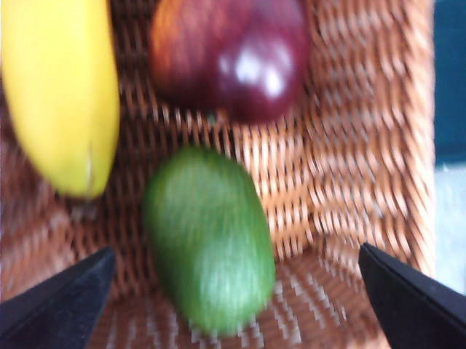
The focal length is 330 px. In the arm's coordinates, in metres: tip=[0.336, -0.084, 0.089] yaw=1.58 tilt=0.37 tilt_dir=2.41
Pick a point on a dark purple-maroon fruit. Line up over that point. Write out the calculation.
Dark purple-maroon fruit: pixel (237, 55)
Going straight down, the gripper lands at: (239, 251)
Error right in the image ≈ -0.002 m
Error up in the image ≈ 0.071 m
Image right, in the arm's axes = (cos(yaw), sin(yaw)) = (cos(1.58), sin(1.58)) = (-0.009, 1.000)
Image up, in the arm's axes = (-sin(yaw), cos(yaw)) = (-1.000, -0.009)
Move = error right × image right + error up × image up = -0.002 × (-0.009, 1.000) + 0.071 × (-1.000, -0.009) = (-0.071, -0.003) m
New position = tip + move = (0.336, -0.084) + (-0.071, -0.003) = (0.265, -0.087) m
Distance to move = √((-0.071)² + (-0.003)²) = 0.071 m
Lined up already (within 0.02 m)? 0.071 ≥ 0.02, so no
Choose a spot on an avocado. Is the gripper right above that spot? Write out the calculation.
Avocado: pixel (207, 241)
Going straight down, the gripper lands at: (239, 251)
Error right in the image ≈ -0.012 m
Error up in the image ≈ 0.005 m
Image right, in the arm's axes = (cos(yaw), sin(yaw)) = (cos(1.58), sin(1.58)) = (-0.009, 1.000)
Image up, in the arm's axes = (-sin(yaw), cos(yaw)) = (-1.000, -0.009)
Move = error right × image right + error up × image up = -0.012 × (-0.009, 1.000) + 0.005 × (-1.000, -0.009) = (-0.005, -0.012) m
New position = tip + move = (0.336, -0.084) + (-0.005, -0.012) = (0.331, -0.096) m
Distance to move = √((-0.005)² + (-0.012)²) = 0.013 m
Lined up (within 0.02 m)? 0.013 < 0.02, so yes
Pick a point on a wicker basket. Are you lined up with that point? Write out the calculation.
Wicker basket: pixel (349, 145)
Going straight down, the gripper lands at: (239, 251)
Error right in the image ≈ 0.062 m
Error up in the image ≈ 0.040 m
Image right, in the arm's axes = (cos(yaw), sin(yaw)) = (cos(1.58), sin(1.58)) = (-0.009, 1.000)
Image up, in the arm's axes = (-sin(yaw), cos(yaw)) = (-1.000, -0.009)
Move = error right × image right + error up × image up = 0.062 × (-0.009, 1.000) + 0.040 × (-1.000, -0.009) = (-0.041, 0.062) m
New position = tip + move = (0.336, -0.084) + (-0.041, 0.062) = (0.295, -0.022) m
Distance to move = √((-0.041)² + 0.062²) = 0.074 m
Lined up (within 0.02 m)? 0.074 ≥ 0.02, so no
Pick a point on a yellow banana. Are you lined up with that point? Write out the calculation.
Yellow banana: pixel (61, 94)
Going straight down, the gripper lands at: (239, 251)
Error right in the image ≈ -0.061 m
Error up in the image ≈ 0.060 m
Image right, in the arm's axes = (cos(yaw), sin(yaw)) = (cos(1.58), sin(1.58)) = (-0.009, 1.000)
Image up, in the arm's axes = (-sin(yaw), cos(yaw)) = (-1.000, -0.009)
Move = error right × image right + error up × image up = -0.061 × (-0.009, 1.000) + 0.060 × (-1.000, -0.009) = (-0.059, -0.062) m
New position = tip + move = (0.336, -0.084) + (-0.059, -0.062) = (0.277, -0.146) m
Distance to move = √((-0.059)² + (-0.062)²) = 0.086 m
Lined up (within 0.02 m)? 0.086 ≥ 0.02, so no
